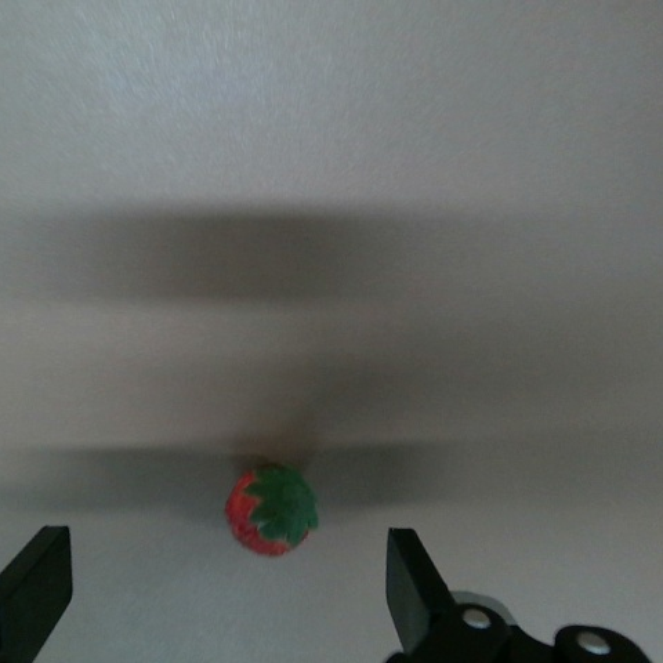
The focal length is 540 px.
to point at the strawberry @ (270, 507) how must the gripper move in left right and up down Right by 1.2 centimetres, up by 0.3 centimetres.
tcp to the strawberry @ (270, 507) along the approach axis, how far 1.8 centimetres.
